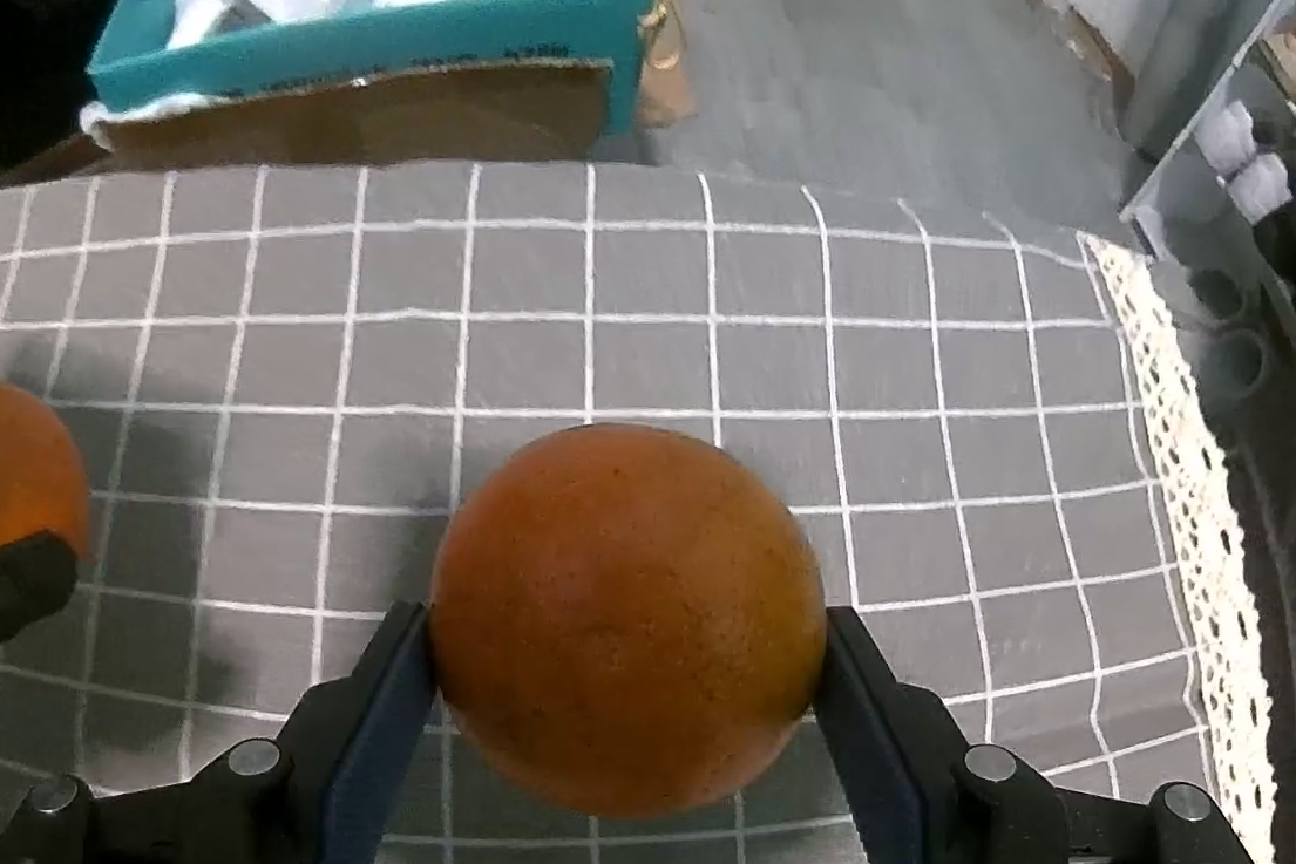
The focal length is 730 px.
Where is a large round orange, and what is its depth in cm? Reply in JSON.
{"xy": [629, 618], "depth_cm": 9.0}
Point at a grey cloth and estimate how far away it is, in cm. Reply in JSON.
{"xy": [284, 369], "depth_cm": 22.1}
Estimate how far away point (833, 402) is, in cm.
23.2
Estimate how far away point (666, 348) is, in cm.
23.3
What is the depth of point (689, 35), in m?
0.925
